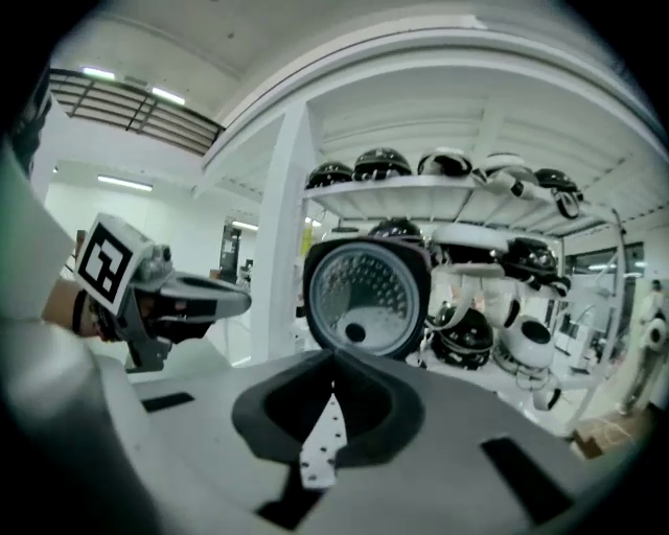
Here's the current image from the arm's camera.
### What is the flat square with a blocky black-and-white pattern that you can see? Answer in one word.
Marker

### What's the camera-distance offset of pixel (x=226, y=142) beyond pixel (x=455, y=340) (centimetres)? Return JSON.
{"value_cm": 97.6}

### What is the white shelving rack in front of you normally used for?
It is used to store and organize items on its shelves.

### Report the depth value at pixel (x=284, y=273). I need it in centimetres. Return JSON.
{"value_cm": 96.0}

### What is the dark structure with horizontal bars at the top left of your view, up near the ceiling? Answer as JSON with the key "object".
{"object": "railing"}

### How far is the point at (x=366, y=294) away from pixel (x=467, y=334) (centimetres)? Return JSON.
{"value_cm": 64.3}

